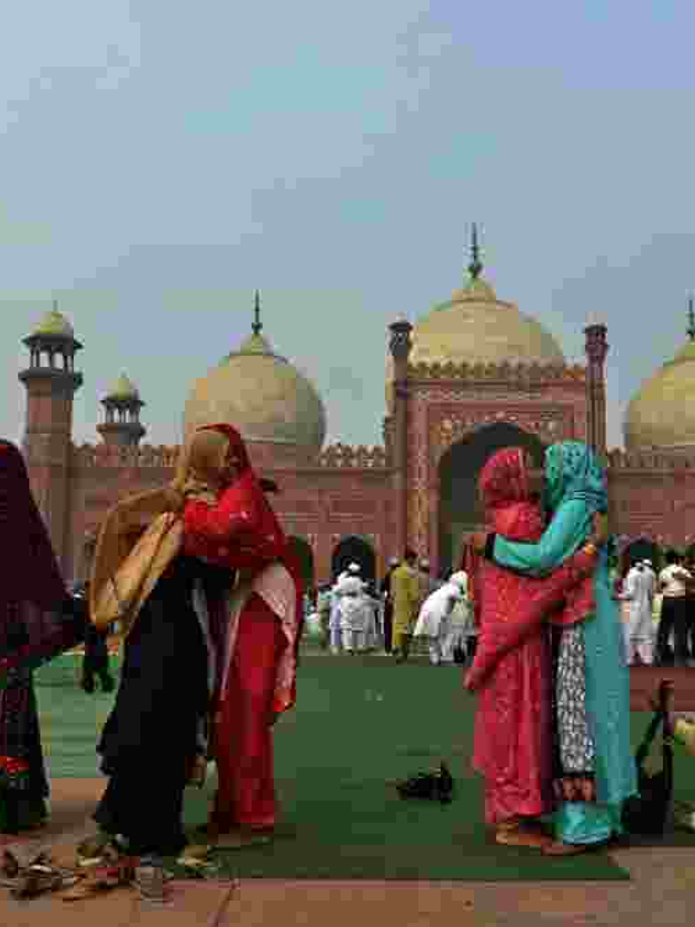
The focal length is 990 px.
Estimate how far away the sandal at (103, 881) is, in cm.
250.0
